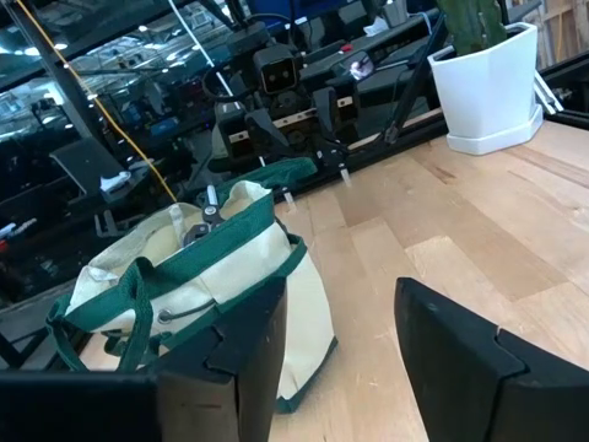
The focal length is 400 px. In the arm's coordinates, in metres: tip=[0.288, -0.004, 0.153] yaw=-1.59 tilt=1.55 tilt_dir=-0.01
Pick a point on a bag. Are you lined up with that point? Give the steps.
Bag: at (189, 289)
Going straight down, the gripper lands: below the image
Error right in the image ≈ -0.110 m
Error up in the image ≈ 0.135 m
Image right, in the arm's axes = (cos(yaw), sin(yaw)) = (cos(-1.59), sin(-1.59)) = (-0.019, -1.000)
Image up, in the arm's axes = (-sin(yaw), cos(yaw)) = (1.000, -0.019)
Move = error right × image right + error up × image up = -0.110 × (-0.019, -1.000) + 0.135 × (1.000, -0.019) = (0.137, 0.107) m
New position = tip + move = (0.288, -0.004) + (0.137, 0.107) = (0.425, 0.103) m
Length of the move = √(0.137² + 0.107²) = 0.174 m
Lined up (within 0.02 m)? 0.174 ≥ 0.02, so no
